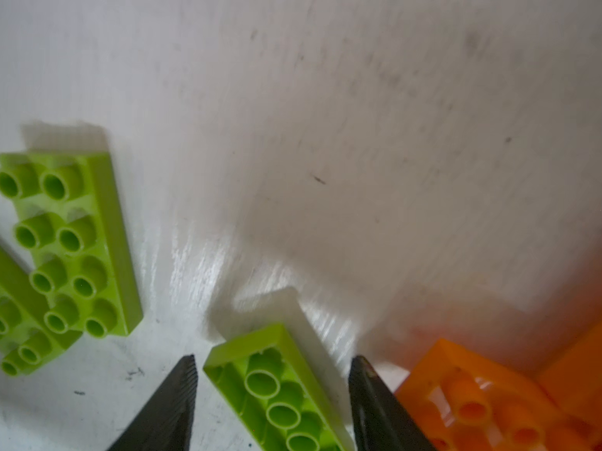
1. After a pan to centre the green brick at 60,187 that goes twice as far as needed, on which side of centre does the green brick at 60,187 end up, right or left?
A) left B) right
B
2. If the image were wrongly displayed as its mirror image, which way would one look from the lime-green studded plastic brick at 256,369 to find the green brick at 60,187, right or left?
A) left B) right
B
